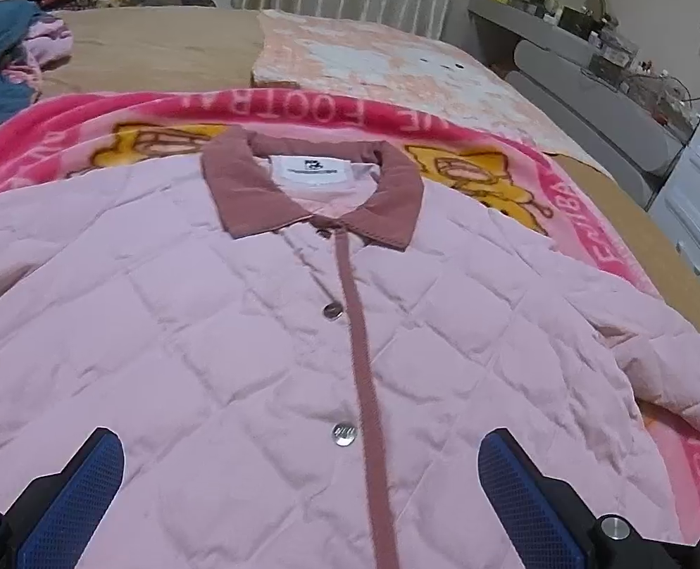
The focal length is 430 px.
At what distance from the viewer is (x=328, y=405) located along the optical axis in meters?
0.26

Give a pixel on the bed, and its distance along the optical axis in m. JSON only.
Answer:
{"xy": [158, 51], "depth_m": 0.820}

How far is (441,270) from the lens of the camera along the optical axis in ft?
1.25

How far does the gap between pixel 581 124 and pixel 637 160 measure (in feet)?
1.18

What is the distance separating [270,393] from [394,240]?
19.4cm

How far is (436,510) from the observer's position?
21.9 cm

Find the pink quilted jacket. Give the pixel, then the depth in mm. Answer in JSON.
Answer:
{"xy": [228, 375], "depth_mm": 259}

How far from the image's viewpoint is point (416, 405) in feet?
0.90

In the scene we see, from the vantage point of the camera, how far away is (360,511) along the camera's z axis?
21.1cm

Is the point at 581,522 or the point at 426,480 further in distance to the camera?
the point at 426,480

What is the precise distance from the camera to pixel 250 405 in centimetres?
24.7

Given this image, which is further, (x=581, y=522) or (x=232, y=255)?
(x=232, y=255)

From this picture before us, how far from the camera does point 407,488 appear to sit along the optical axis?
22.7 centimetres

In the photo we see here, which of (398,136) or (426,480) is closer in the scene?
(426,480)

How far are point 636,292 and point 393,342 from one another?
0.32 metres

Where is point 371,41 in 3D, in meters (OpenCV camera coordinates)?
(0.087, -0.765, 1.214)

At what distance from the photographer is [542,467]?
0.837 ft

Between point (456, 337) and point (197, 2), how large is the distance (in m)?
2.32

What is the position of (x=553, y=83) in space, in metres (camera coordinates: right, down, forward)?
(0.994, -0.967, 1.764)
